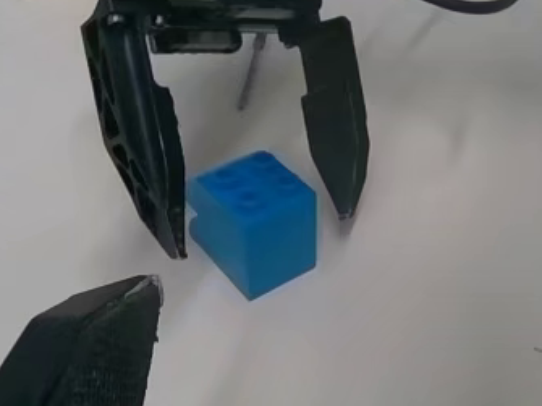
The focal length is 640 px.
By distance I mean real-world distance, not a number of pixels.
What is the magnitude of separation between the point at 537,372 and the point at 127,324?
6.31 inches

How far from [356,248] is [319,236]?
1.6cm

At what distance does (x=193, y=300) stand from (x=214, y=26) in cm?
9.8

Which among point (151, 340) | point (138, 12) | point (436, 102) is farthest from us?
point (436, 102)

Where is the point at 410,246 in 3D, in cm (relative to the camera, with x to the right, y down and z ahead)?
(5.5, 1.8, 24.9)

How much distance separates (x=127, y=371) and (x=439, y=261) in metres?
0.177

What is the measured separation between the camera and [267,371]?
0.678 ft

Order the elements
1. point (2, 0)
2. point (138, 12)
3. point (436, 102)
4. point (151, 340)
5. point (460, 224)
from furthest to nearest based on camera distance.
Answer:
point (2, 0)
point (436, 102)
point (460, 224)
point (138, 12)
point (151, 340)

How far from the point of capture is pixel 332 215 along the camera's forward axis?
0.868 feet

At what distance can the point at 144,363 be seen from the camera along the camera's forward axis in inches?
3.76

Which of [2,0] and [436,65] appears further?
[2,0]

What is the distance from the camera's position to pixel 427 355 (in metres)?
0.209

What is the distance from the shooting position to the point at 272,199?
21.8 centimetres

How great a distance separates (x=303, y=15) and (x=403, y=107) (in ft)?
0.368

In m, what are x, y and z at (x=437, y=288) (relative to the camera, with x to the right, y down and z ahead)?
(0.062, 0.032, 0.231)

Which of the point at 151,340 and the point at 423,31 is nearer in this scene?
the point at 151,340

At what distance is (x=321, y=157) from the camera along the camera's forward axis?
0.821 feet

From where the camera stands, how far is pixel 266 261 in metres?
0.223

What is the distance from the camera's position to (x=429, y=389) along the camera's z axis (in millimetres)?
198

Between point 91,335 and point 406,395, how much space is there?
14.3 centimetres

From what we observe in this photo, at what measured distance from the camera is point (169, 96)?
208 mm

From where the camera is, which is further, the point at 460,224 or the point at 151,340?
the point at 460,224

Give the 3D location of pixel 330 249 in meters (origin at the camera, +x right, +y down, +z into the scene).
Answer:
(0.024, 0.019, 0.249)
